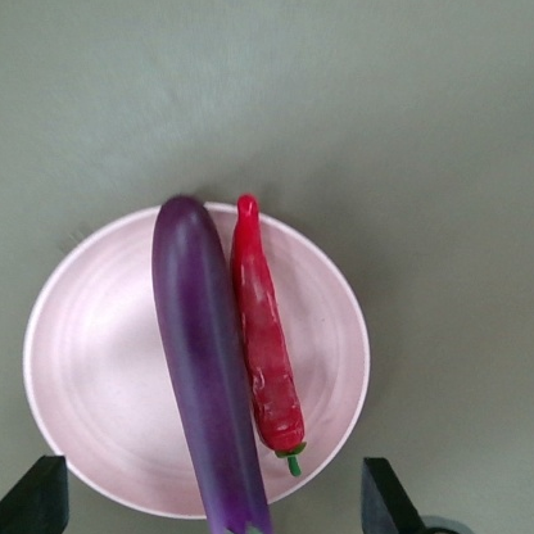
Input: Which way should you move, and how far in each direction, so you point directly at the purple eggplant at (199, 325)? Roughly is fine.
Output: Shift it 1 centimetre left and 3 centimetres up.
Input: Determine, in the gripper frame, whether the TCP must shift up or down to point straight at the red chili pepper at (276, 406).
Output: Move down.
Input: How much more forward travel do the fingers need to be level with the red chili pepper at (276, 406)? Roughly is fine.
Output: 12 centimetres.
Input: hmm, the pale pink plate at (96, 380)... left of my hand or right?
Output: Should be left.
